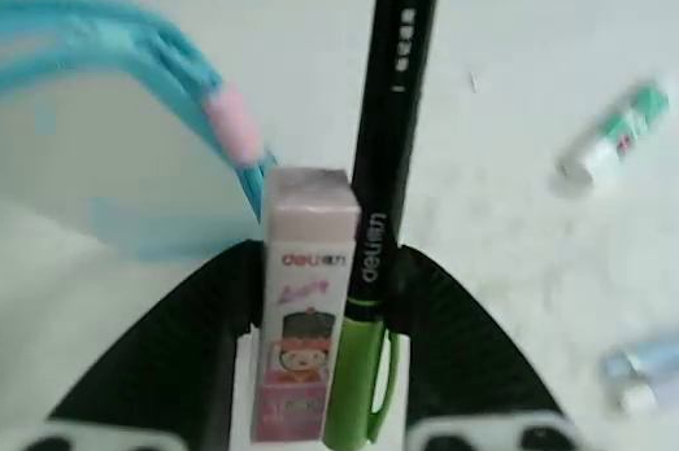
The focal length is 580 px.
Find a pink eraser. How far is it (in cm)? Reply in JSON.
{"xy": [307, 306], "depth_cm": 12.8}
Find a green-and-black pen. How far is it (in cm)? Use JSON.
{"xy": [397, 58], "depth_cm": 11.3}
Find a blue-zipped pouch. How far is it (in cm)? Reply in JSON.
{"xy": [66, 149], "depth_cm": 46.3}
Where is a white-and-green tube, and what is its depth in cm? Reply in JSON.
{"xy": [618, 130], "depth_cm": 37.0}
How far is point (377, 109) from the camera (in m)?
0.118
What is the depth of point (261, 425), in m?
0.144
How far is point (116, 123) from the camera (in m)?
0.468
